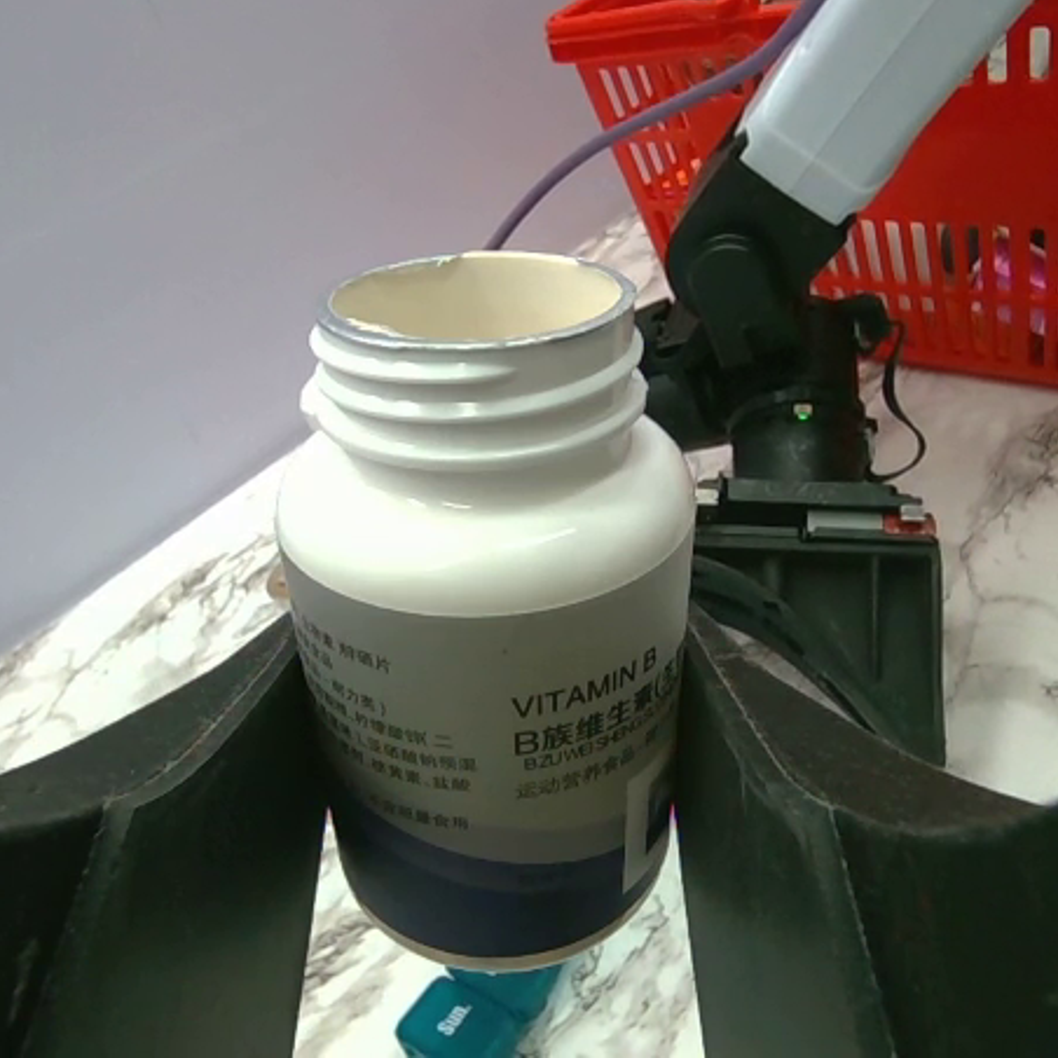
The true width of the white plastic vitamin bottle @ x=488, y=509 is 44 millimeters.
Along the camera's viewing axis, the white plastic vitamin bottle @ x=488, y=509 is 92 millimeters out.
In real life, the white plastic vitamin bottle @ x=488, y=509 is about 91 millimeters long.
